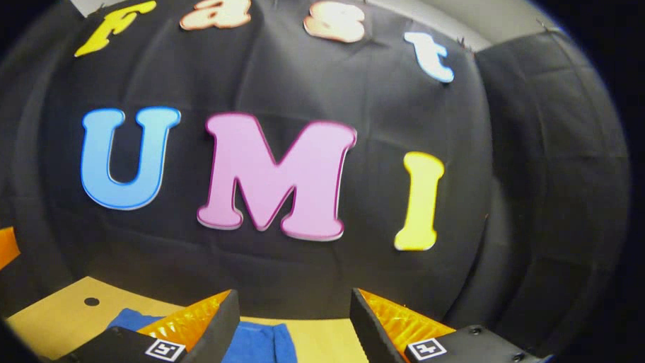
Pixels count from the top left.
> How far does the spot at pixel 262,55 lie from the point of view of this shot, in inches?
20.3
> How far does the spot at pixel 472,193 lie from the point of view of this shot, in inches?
26.8
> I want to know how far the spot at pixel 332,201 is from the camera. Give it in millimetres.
537
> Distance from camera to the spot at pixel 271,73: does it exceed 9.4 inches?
Yep
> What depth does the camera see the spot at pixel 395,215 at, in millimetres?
585
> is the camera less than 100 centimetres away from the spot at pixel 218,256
Yep
